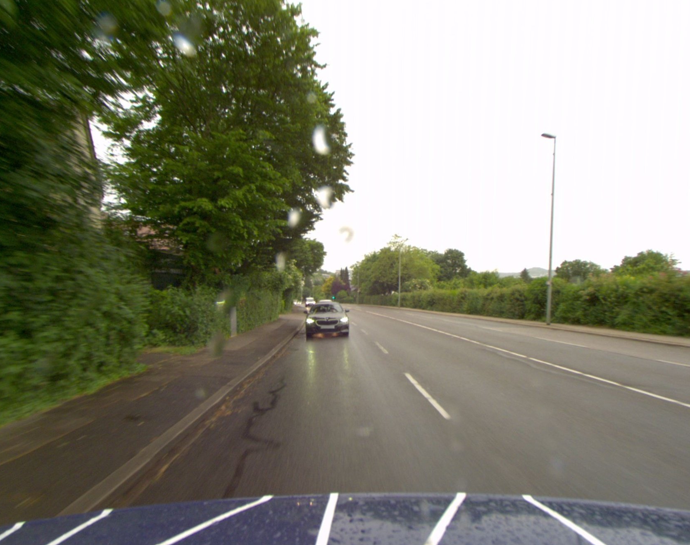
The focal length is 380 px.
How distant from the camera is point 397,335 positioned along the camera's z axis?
16813 millimetres

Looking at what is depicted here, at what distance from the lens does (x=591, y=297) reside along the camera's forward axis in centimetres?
1984

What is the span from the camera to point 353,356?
10863mm

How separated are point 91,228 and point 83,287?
1.45m

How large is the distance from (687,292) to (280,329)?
56.7 ft

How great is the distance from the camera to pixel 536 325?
884 inches

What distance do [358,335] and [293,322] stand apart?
29.7ft

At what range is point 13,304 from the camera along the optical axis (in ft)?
13.7

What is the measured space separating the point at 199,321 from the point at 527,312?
901 inches

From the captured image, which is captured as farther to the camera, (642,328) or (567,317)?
(567,317)

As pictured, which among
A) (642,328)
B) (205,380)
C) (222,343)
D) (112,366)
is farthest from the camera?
(642,328)

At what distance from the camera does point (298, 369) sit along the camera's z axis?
908cm

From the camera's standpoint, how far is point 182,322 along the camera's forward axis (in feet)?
34.0

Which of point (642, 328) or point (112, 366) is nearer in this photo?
point (112, 366)

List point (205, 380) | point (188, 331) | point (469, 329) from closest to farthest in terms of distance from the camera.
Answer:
point (205, 380)
point (188, 331)
point (469, 329)

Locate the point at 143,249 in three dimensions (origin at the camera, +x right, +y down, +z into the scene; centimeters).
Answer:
(-731, -82, 1355)

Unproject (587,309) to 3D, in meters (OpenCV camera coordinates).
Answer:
(12.81, 2.01, 20.23)

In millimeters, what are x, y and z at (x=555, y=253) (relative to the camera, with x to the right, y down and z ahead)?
(11308, -946, 20849)

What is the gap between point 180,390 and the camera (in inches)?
254

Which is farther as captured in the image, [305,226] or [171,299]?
[305,226]

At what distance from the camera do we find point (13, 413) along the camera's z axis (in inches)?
168

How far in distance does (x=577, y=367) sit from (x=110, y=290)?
986cm

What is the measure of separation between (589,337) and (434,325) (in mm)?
7708
